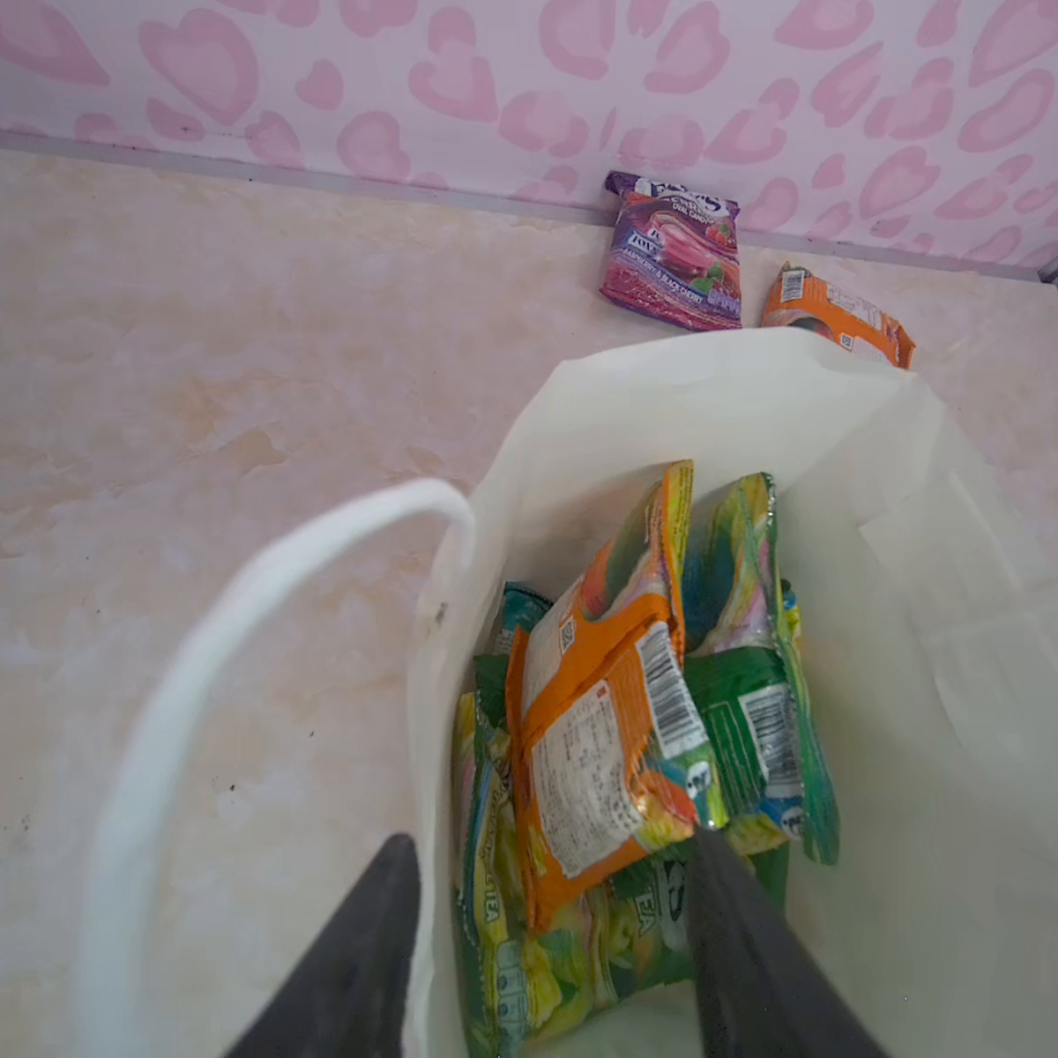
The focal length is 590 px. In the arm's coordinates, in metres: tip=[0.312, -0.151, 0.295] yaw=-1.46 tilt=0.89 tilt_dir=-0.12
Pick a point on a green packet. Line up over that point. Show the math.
Green packet: pixel (529, 997)
Where the gripper would land: (424, 810)
Gap right in the picture ≈ 0.037 m
Gap up in the picture ≈ -0.059 m
Picture right, in the arm's axes = (cos(yaw), sin(yaw)) = (cos(-1.46), sin(-1.46)) = (0.111, -0.994)
Picture up, in the arm's axes = (-sin(yaw), cos(yaw)) = (0.994, 0.111)
Move = gap right * picture right + gap up * picture up = 0.037 * (0.111, -0.994) + (-0.059) * (0.994, 0.111) = (-0.055, -0.043) m
Target = tip + move = (0.312, -0.151) + (-0.055, -0.043) = (0.257, -0.194) m
Length of the move = sqrt((-0.055)^2 + (-0.043)^2) = 0.070 m
Lined up before the move (within 0.02 m)? 0.070 >= 0.02, so no
